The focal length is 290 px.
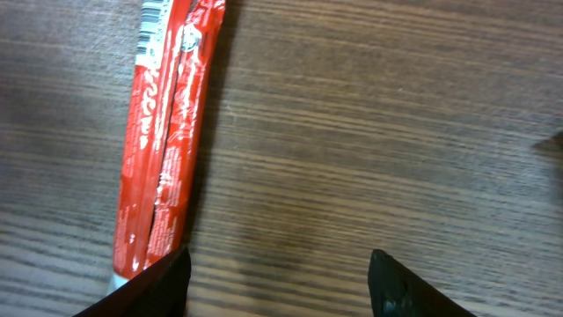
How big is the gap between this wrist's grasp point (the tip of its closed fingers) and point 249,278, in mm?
35

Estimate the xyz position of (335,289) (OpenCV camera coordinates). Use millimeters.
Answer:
(24, 56, 121)

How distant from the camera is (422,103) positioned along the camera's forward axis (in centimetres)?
11.0

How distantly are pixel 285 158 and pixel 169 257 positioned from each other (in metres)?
0.056

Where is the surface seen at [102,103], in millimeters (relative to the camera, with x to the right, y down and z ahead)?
(-74, -23, 119)

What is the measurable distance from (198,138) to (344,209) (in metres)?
0.065

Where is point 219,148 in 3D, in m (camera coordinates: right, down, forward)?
(-0.024, -0.004, 0.117)

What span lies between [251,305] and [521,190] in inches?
4.72

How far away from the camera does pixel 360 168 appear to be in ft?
0.376

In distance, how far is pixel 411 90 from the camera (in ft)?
0.361

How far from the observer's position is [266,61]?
11.2cm

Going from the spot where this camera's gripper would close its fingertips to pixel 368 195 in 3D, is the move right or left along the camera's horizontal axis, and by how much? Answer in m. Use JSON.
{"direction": "right", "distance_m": 0.036}

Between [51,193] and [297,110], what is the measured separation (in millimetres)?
114

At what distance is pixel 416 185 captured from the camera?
4.48 inches

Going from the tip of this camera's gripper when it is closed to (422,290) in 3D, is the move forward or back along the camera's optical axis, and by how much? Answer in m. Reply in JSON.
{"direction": "back", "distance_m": 0.029}

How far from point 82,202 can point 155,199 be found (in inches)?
1.60

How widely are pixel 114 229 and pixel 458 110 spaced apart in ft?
0.476

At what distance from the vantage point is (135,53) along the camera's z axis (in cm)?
11.5

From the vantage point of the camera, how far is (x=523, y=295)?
0.116 metres

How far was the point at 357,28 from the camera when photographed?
0.109 m

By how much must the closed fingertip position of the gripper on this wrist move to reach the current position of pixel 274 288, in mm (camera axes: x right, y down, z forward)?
(-2, 21, 28)

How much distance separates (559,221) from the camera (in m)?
0.112
